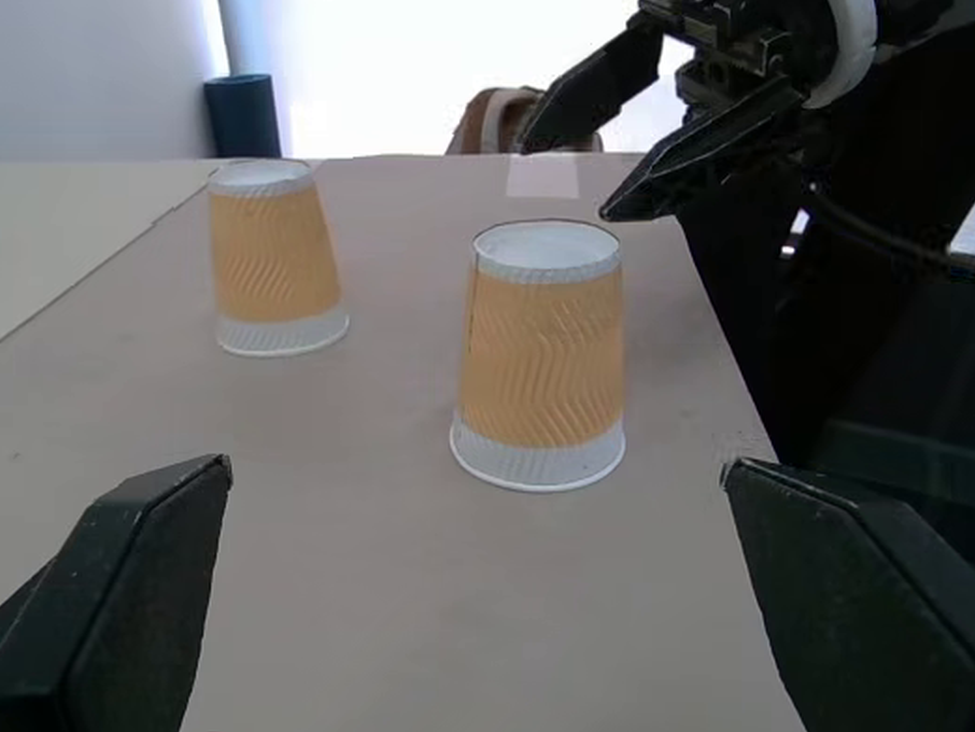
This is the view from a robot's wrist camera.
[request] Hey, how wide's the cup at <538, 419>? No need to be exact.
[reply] about 58 mm
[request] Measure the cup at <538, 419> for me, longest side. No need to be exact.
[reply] about 101 mm
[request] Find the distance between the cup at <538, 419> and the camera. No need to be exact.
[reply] about 268 mm
